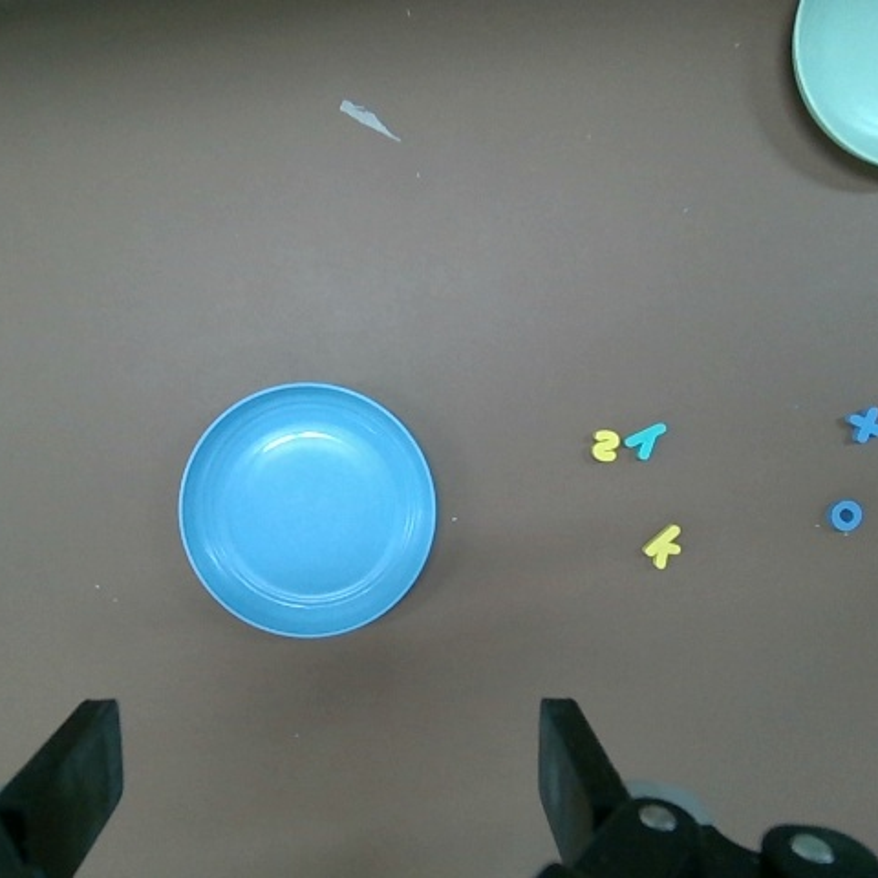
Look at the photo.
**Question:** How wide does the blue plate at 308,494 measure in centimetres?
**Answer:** 19.6 cm

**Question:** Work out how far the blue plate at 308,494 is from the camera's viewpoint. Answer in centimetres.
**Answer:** 56.2 cm

